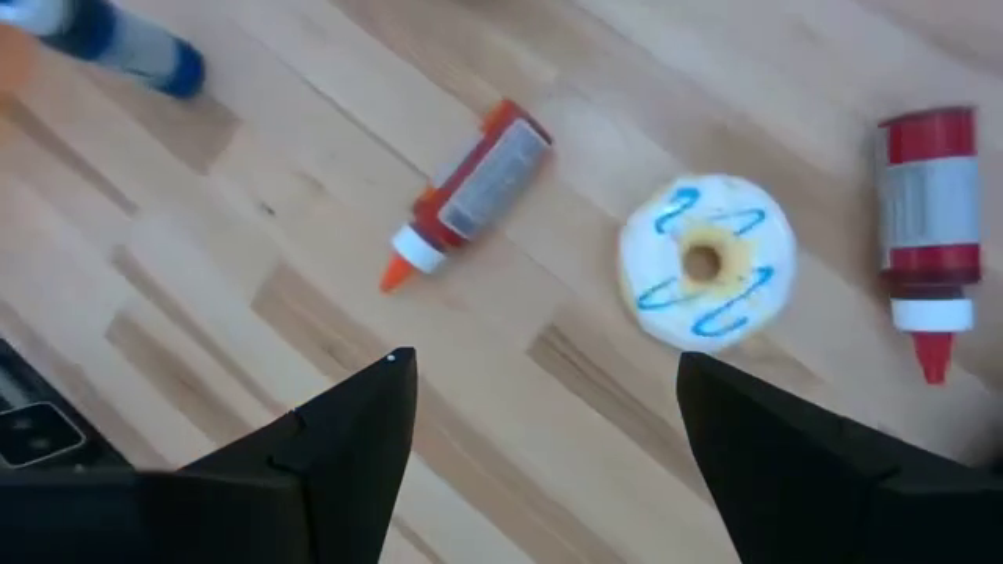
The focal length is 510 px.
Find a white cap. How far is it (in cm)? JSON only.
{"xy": [412, 248], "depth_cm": 26.0}
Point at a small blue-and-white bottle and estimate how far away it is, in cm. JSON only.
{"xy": [85, 28], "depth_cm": 24.7}
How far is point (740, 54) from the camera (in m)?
0.255
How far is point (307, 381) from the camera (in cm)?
31.0
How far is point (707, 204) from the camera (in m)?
0.227
